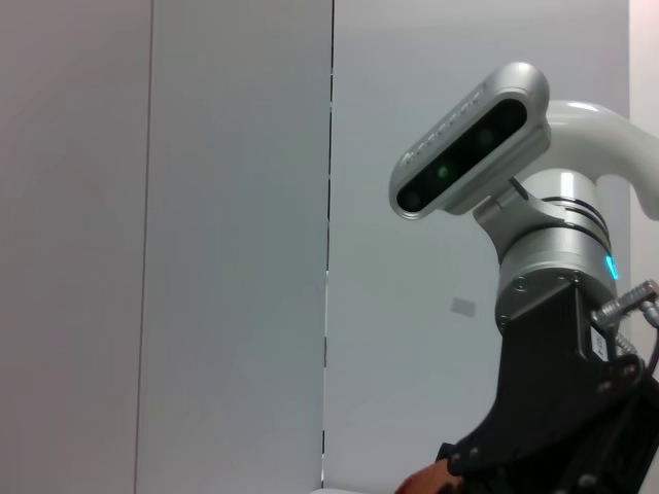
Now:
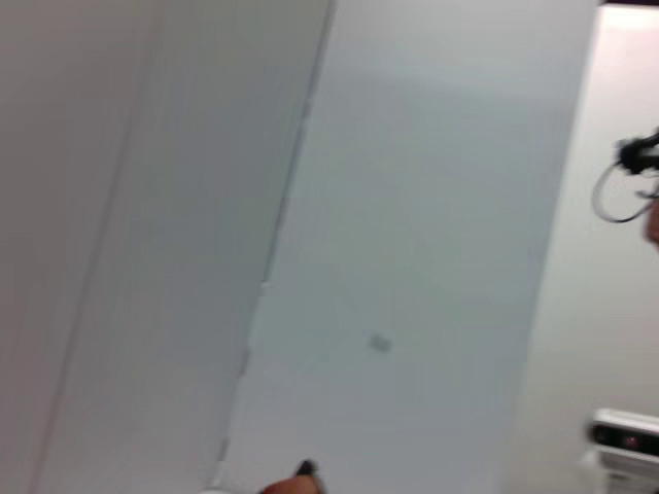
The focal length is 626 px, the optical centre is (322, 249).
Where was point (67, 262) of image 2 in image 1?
[137, 277]
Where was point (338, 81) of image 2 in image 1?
[378, 35]
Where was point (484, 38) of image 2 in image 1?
out of view
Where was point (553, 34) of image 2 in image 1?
out of view
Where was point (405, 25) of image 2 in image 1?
out of view
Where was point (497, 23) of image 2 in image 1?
out of view
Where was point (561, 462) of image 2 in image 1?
out of view
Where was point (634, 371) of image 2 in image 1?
out of view
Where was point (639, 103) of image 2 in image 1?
out of view
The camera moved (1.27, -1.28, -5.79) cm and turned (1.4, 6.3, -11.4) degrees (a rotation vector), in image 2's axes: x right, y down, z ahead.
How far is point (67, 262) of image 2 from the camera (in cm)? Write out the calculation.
Same point in image 1: (137, 277)
Lens distortion: small
Corrected for the turn = (137, 277) rotated by (-1.4, -6.3, 11.4) degrees = (56, 248)
Parallax in y = 248 - 262 = -14 px
Pixels from centre = 248 - 249 = -1 px
Depth = (focal length * move down - pixels from centre * move ahead) / parallax = (626 * (-1.28) - (-1) * (-5.79)) / (-14) = (-801.28 - 5.79) / (-14) = -807.07 / (-14) = 57.6 cm
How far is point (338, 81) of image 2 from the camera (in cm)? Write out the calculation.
Same point in image 1: (378, 35)
Lens distortion: small
Corrected for the turn = (378, 35) rotated by (-1.4, -6.3, 11.4) degrees = (348, 62)
Parallax in y = 62 - 81 = -19 px
Pixels from centre = 62 - 249 = -187 px
Depth = (focal length * move down - pixels from centre * move ahead) / parallax = (626 * (-1.28) - (-187) * (-5.79)) / (-19) = (-801.28 - 1082.73) / (-19) = -1884.01 / (-19) = 99.2 cm
